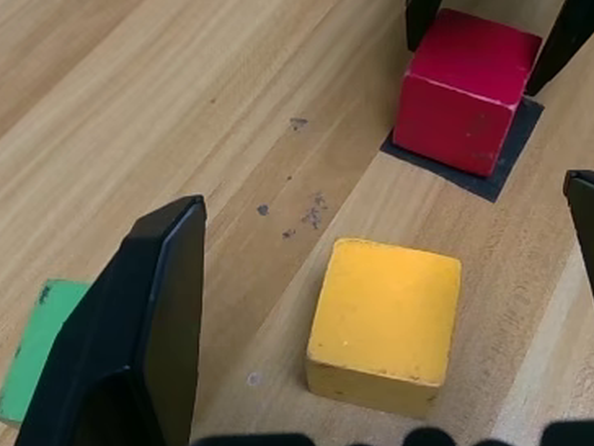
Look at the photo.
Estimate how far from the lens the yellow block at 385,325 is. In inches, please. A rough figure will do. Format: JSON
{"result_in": 7}
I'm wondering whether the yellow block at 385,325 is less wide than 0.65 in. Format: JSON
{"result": false}
